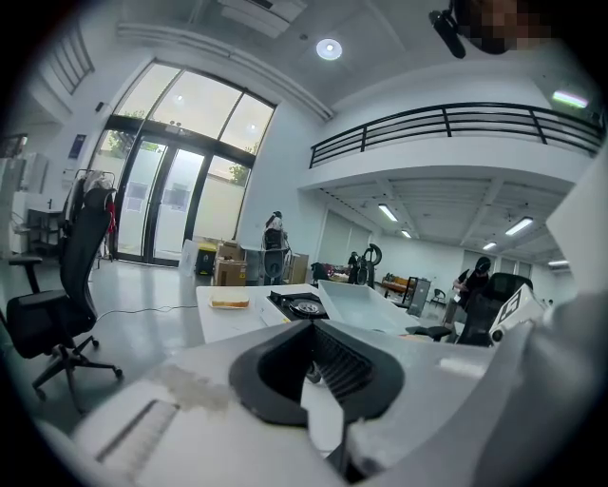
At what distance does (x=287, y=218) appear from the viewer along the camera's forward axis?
3.313m

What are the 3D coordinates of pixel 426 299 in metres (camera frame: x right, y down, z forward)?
(3.025, 1.347, 2.964)

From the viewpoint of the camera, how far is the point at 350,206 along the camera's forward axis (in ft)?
14.970

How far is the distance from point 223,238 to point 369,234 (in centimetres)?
529.8

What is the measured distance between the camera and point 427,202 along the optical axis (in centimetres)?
256.4

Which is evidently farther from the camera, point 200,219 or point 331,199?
point 331,199

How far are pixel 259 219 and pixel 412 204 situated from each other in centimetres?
357.6

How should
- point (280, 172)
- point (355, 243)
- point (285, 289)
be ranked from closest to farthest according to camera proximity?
1. point (285, 289)
2. point (280, 172)
3. point (355, 243)

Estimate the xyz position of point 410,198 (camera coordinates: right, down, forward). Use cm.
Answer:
(226.1, -107.4, 269.1)

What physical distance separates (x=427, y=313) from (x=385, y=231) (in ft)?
11.936

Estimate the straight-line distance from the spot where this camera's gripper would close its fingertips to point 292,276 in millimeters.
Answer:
3268

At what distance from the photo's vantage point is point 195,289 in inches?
69.36

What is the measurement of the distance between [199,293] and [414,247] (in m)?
6.287

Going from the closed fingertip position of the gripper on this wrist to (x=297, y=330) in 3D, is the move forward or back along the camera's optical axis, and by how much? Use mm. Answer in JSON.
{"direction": "back", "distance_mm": 19}

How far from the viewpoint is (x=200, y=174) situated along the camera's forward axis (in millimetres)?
2220

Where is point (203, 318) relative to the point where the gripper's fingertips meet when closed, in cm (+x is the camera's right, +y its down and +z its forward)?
(-30.8, 15.2, 22.4)

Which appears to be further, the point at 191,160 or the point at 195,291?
the point at 191,160

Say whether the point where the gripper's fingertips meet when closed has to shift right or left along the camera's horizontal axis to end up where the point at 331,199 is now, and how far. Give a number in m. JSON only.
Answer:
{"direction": "right", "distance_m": 0.657}

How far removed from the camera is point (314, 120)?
3250 millimetres

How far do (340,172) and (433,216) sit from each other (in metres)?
2.866

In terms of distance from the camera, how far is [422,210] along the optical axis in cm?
303.1

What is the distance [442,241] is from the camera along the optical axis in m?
4.085

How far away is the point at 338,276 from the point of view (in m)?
4.369

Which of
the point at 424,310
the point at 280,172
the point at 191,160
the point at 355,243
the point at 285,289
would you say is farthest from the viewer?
the point at 355,243

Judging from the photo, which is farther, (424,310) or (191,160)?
(424,310)

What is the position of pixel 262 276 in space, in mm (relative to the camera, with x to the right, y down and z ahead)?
(-863, 557, 2608)

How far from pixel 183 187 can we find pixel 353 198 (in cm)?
393.2
